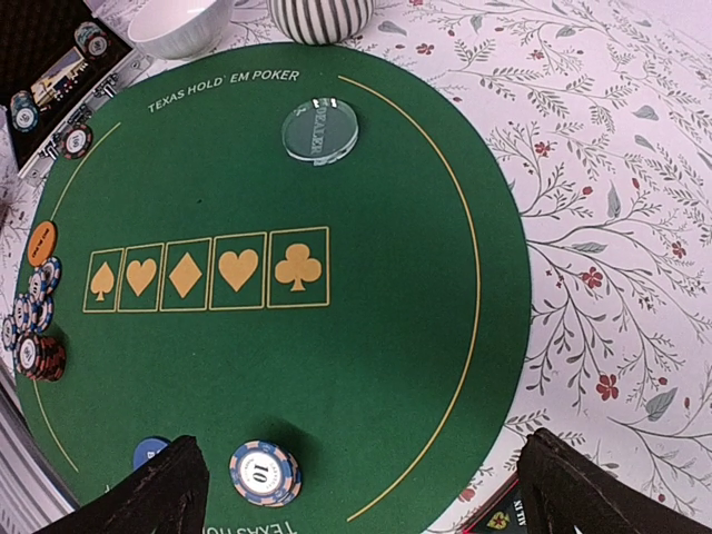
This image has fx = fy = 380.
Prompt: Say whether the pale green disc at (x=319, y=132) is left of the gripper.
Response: Yes

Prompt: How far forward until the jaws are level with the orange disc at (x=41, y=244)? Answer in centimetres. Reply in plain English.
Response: The remaining forward travel before the fingers are even with the orange disc at (x=41, y=244) is 21.7cm.

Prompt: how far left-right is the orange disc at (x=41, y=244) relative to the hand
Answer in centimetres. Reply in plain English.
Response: The left-right offset of the orange disc at (x=41, y=244) with respect to the end effector is 32.8cm to the left.

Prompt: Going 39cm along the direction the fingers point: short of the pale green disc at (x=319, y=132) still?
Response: No

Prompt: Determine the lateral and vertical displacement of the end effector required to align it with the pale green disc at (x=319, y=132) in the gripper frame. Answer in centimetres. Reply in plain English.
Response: Aligning the claw with the pale green disc at (x=319, y=132) in gripper coordinates takes 3.0cm to the left and 6.1cm up.

